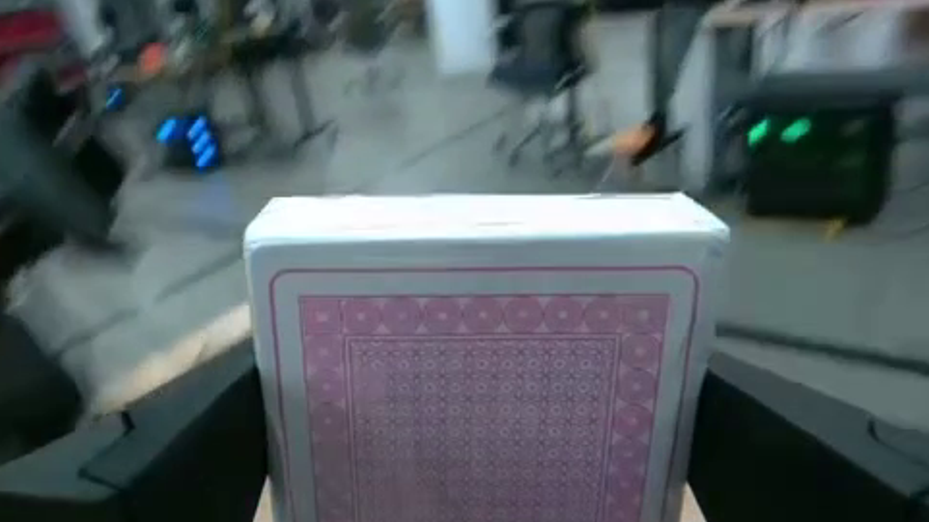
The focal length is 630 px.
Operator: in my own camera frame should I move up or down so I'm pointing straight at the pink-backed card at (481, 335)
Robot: up
